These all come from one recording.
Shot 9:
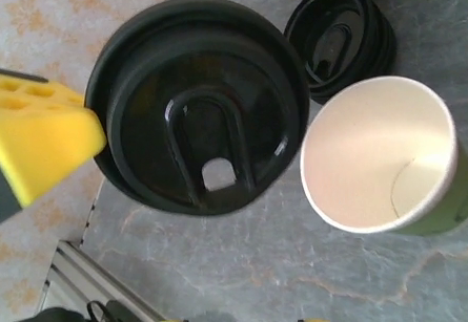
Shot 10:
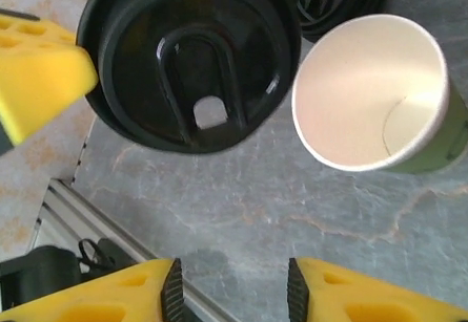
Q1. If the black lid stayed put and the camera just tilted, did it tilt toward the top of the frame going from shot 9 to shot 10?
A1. No.

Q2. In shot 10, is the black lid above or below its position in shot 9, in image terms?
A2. Above.

